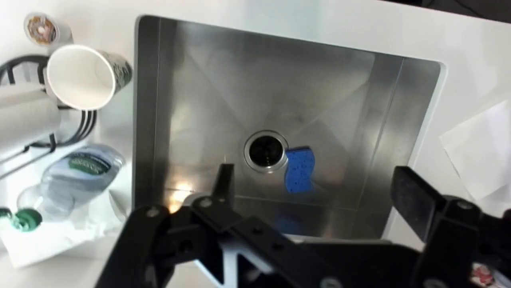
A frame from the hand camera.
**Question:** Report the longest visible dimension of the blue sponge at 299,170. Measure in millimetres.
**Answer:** 122 mm

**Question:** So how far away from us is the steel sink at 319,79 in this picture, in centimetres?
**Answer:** 70 cm

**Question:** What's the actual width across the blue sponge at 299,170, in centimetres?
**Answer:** 7 cm

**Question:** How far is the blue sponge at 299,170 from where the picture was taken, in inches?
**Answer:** 30 in

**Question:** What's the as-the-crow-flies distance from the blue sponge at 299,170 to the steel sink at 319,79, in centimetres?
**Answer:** 23 cm

